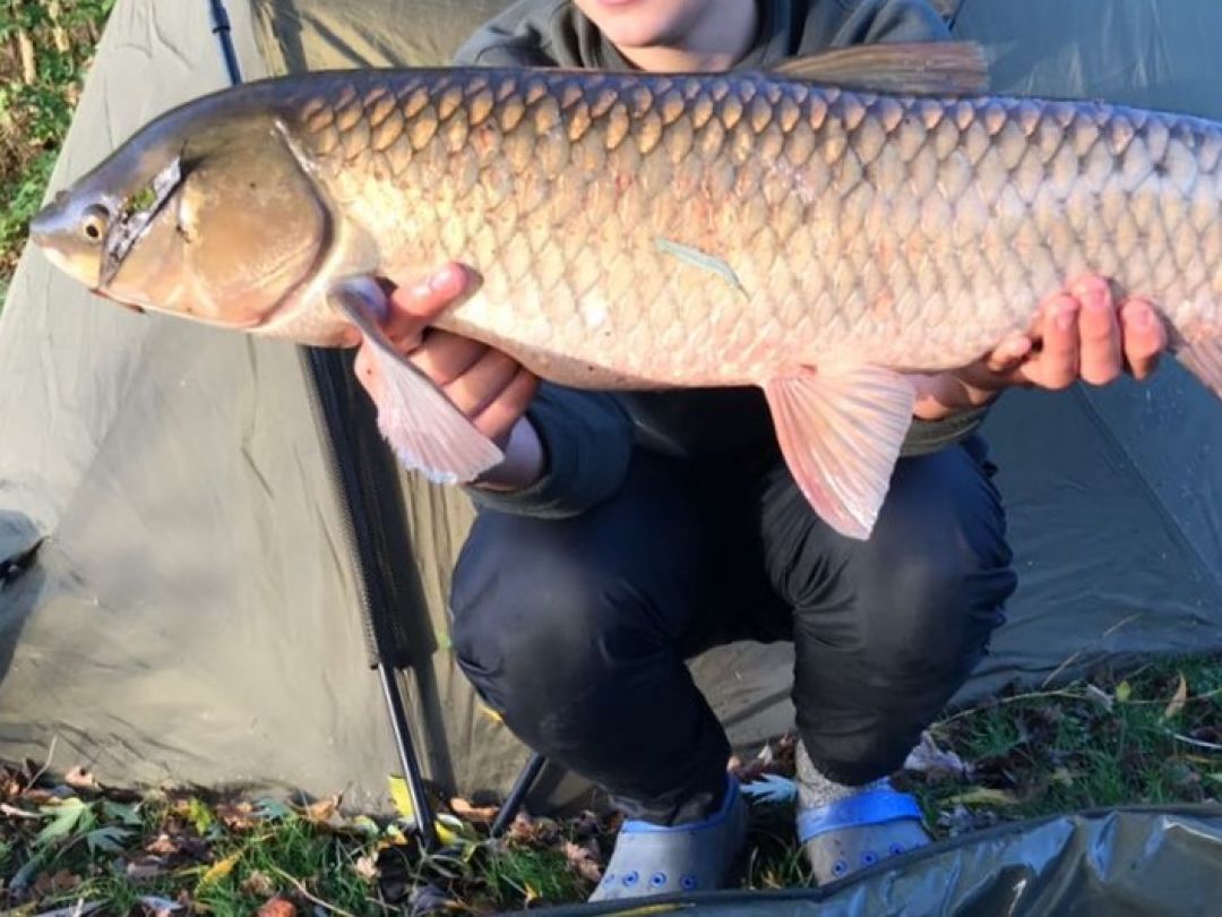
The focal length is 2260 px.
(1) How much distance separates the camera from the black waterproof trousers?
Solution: 196 centimetres.
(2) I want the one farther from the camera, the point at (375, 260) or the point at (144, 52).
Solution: The point at (144, 52).
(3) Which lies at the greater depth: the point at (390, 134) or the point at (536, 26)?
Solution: The point at (536, 26).
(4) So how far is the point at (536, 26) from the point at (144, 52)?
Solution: 55 centimetres.
